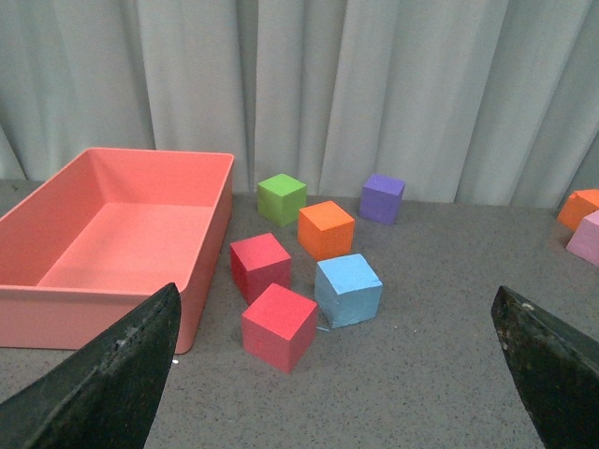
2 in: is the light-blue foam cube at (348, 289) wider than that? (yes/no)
yes
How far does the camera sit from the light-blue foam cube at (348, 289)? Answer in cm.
around 42.5 cm
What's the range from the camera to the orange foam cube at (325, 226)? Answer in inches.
around 20.9 in
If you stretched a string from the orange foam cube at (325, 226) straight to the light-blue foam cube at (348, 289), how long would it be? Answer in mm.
around 129 mm
